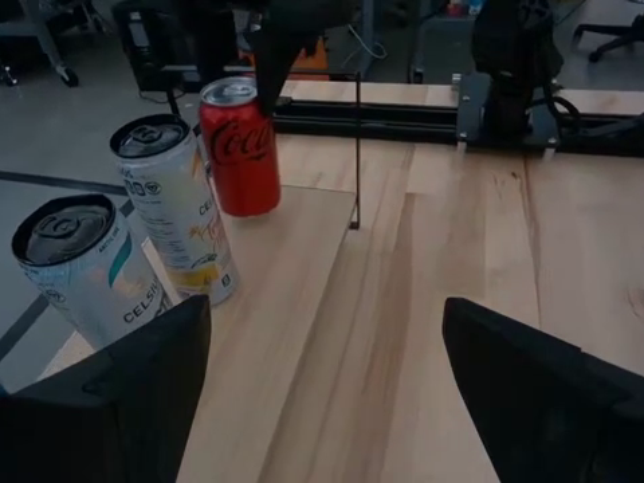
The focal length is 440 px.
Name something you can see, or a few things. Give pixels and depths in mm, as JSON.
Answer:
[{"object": "white-and-teal can", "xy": [91, 266], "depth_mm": 213}, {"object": "red can", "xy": [239, 149], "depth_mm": 367}]

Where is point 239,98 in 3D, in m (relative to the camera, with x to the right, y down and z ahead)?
(-0.067, -0.116, 0.351)

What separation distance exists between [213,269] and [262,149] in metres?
0.114

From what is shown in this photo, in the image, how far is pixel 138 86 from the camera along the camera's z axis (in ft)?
9.857

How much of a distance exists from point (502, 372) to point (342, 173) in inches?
20.16

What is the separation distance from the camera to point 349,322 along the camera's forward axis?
40.7 cm

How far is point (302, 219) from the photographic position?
1.476 feet

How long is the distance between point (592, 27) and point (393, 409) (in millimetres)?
3458

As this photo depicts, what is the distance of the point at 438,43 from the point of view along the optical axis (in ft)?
10.191

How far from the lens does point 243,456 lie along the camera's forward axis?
27.9cm

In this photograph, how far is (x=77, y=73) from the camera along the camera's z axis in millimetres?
3380

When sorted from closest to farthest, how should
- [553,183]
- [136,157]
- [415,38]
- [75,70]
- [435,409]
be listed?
1. [136,157]
2. [435,409]
3. [553,183]
4. [415,38]
5. [75,70]

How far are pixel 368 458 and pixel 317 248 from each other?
18.5 centimetres

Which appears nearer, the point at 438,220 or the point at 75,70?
the point at 438,220

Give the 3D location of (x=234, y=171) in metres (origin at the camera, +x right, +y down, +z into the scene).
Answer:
(-0.078, -0.062, 0.379)

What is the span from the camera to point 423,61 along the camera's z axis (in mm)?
2934

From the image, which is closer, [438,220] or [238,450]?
[238,450]

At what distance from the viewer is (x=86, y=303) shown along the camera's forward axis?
0.223 meters
